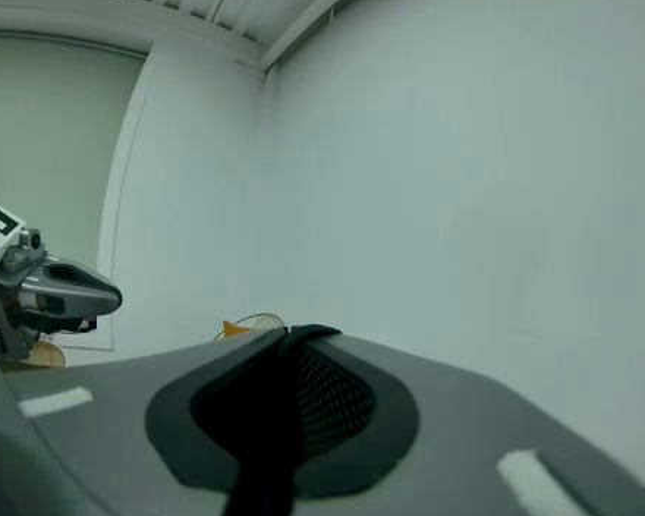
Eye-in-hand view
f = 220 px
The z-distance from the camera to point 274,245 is 64.4 inches.
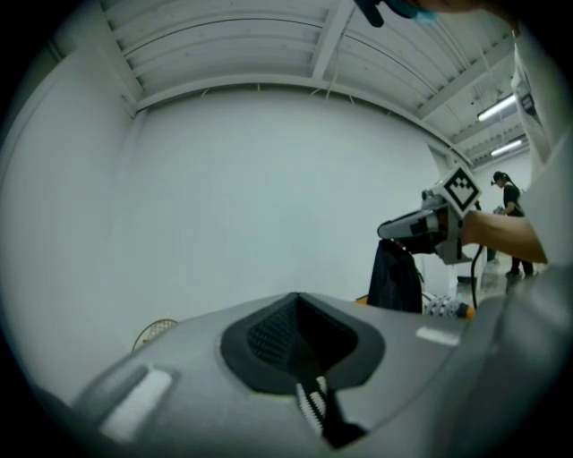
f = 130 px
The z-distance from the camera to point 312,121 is 51.4 inches.
